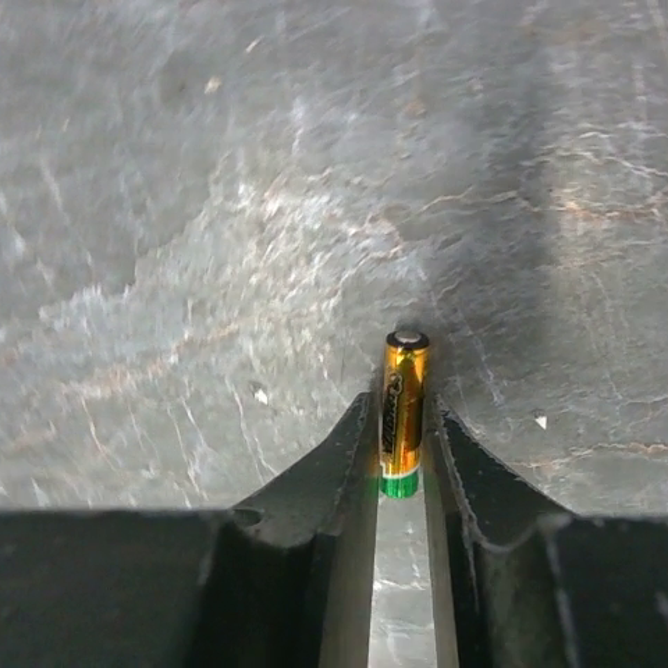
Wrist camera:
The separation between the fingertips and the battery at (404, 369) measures 1 centimeter.
